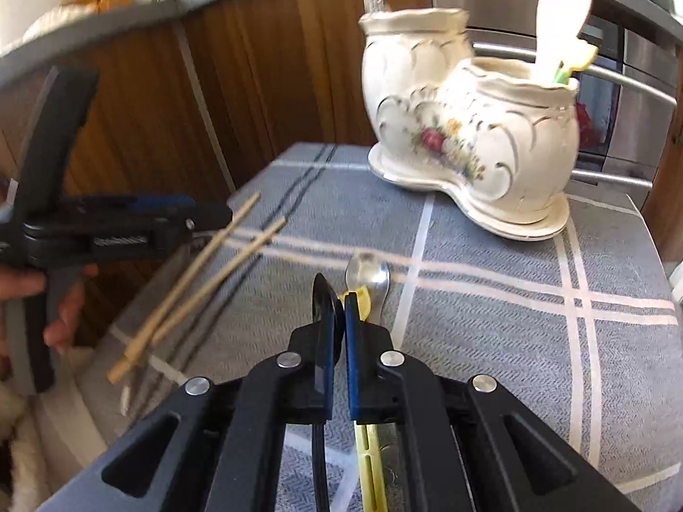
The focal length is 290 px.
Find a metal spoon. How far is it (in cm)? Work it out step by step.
Location: (365, 269)
Edges: (345, 280), (387, 292)
Size in pixels = √((387 - 345)² + (292 - 280)²) = 44 px
Real size ≈ 2.8 cm
Depth = focal length · real size / size in pixels = 290 · 2.8 / 44 = 18.5 cm
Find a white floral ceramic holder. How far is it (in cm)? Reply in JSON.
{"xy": [460, 119], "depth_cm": 16.0}
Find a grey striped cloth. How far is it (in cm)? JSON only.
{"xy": [571, 320], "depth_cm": 13.2}
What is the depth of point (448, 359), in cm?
13.6
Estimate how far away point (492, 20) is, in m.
0.323
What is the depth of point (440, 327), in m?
0.153
